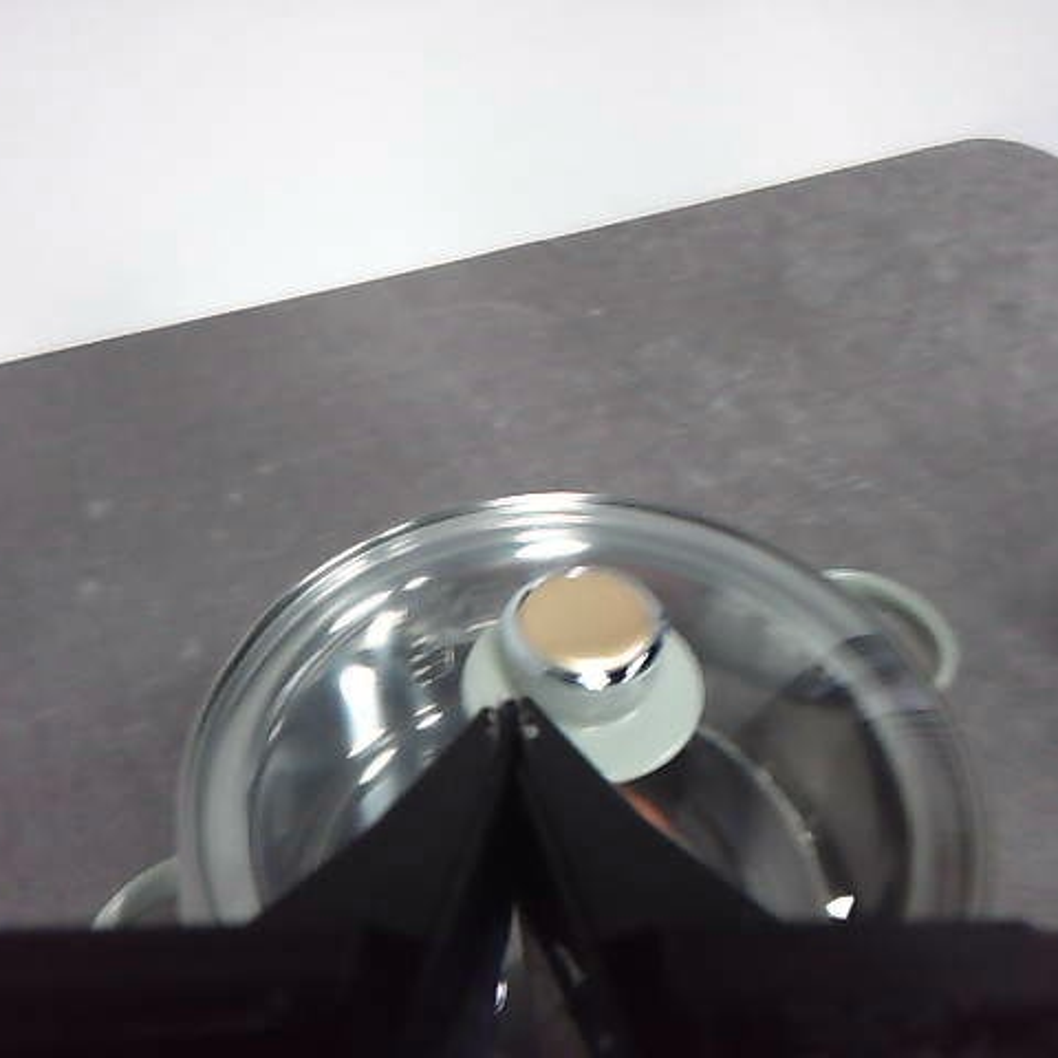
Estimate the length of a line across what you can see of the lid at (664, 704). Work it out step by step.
Real span ≈ 24.5 cm
Edges: (205, 708), (939, 703)
Span in the image = √((939 - 205)² + (708 - 703)²) = 734 px
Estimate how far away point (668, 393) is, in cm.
70.5
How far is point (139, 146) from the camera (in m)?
0.680
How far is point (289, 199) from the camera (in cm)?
75.1
